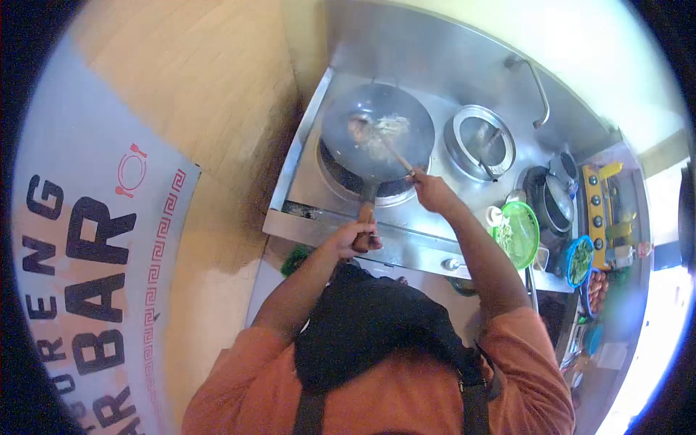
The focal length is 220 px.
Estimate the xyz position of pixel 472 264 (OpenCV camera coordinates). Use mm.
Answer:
(209, 81, 357)

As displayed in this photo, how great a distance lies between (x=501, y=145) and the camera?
29.35 inches

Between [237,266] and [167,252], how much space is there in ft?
1.72

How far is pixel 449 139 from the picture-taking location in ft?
2.54

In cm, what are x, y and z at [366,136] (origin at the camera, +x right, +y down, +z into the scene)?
(3.6, -27.8, 72.4)

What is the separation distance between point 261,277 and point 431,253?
3.439 feet

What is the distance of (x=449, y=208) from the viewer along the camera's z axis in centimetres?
40.2

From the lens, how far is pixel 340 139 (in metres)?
0.66

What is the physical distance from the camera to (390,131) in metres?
0.70

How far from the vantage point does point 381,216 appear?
0.70m

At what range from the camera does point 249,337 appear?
0.933 feet

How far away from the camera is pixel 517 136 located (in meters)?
0.77

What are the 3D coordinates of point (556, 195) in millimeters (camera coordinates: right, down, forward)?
(812, -94, 625)

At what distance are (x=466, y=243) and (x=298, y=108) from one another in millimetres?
1054

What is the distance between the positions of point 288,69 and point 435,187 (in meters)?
0.93

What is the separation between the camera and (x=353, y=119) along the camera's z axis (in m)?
0.66
